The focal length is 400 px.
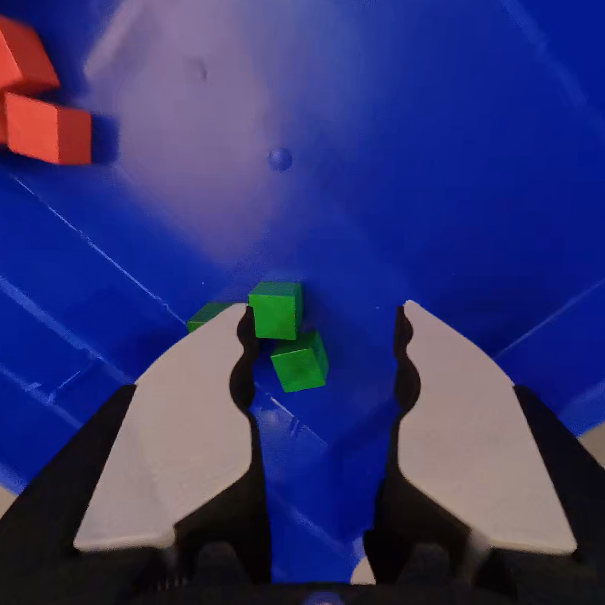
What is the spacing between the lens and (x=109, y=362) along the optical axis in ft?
0.540

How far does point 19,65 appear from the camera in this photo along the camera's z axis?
0.529ft

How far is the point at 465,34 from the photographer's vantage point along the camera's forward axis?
0.147 m

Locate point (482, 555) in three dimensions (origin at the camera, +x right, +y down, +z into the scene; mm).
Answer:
(27, 39, 56)

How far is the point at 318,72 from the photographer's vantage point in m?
0.161

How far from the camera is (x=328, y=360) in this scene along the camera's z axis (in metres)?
0.201

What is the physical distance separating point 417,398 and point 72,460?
68mm

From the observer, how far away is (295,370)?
180 millimetres

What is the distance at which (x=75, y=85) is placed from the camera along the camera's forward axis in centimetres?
18.0

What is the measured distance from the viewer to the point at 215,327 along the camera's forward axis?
112mm

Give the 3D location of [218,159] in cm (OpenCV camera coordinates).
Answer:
(-3.5, -5.8, 17.9)

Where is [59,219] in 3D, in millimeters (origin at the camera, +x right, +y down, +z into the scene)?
(-112, -37, 199)

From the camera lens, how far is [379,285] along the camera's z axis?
0.183m
